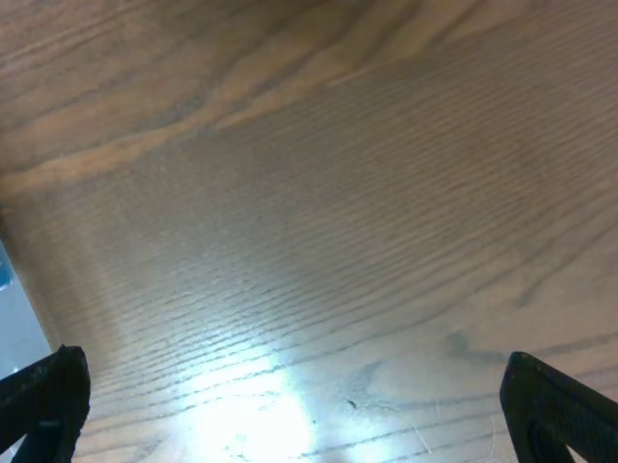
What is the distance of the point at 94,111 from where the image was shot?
0.839 feet

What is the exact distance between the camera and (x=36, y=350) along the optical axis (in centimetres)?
27.3

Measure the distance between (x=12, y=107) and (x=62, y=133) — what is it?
0.113 feet

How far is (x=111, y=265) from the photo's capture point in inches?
10.62

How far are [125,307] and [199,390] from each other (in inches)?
2.97

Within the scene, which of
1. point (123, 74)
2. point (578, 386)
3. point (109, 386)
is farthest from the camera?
point (109, 386)

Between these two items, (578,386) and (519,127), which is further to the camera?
(519,127)

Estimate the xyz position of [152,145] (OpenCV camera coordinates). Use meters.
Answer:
(-0.098, -0.055, 0.260)

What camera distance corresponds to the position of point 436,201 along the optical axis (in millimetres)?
274

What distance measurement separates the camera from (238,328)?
28.0cm

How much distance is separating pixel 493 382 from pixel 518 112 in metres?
0.182

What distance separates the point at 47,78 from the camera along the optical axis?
251 mm

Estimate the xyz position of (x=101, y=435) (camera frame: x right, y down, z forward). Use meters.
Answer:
(-0.145, 0.143, 0.286)

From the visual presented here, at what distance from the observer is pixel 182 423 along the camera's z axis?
11.32 inches

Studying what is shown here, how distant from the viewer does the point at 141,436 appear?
0.287 m

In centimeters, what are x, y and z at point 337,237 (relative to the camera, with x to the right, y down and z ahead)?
(1.8, 0.4, 27.4)

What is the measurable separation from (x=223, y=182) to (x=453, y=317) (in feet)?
0.583

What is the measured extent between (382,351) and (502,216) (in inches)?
4.72

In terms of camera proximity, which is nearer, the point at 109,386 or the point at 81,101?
the point at 81,101

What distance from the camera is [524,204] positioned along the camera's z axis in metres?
0.277

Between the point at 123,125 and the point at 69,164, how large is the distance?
43 mm

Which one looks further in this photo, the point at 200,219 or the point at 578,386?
the point at 200,219

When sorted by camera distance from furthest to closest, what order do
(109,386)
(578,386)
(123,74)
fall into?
(109,386) → (123,74) → (578,386)
